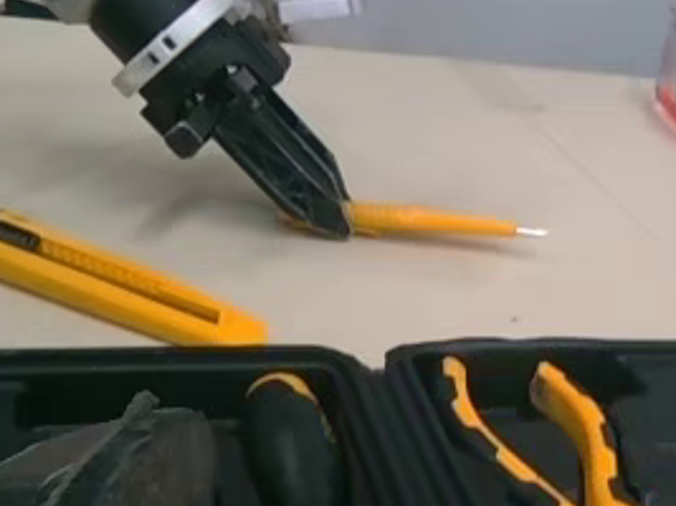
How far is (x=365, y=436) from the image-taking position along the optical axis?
0.942 feet

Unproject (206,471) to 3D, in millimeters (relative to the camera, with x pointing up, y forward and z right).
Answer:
(-23, 105, -13)

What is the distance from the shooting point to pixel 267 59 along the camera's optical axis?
0.438 meters

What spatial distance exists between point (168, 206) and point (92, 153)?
69mm

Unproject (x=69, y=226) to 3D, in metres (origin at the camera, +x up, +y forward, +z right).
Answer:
(0.010, 0.438, -0.110)

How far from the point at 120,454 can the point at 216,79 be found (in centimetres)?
36.0

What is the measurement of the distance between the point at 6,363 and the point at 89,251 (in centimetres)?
10.6

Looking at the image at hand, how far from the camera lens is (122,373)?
30.5 cm

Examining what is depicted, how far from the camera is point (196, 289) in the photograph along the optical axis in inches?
15.80

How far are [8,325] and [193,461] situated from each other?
287mm

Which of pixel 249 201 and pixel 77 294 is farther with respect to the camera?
pixel 249 201

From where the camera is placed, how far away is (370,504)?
264mm

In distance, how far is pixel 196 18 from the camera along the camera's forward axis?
424 mm

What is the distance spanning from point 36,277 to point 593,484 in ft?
0.727

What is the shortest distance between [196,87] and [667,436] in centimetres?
24.1

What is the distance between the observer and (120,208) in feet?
1.505

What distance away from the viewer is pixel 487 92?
73.3 cm

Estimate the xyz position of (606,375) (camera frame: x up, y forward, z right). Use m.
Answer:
(-0.043, 0.339, 0.094)

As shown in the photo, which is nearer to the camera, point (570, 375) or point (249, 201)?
point (570, 375)

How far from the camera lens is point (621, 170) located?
0.614m

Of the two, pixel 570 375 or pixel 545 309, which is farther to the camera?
pixel 545 309
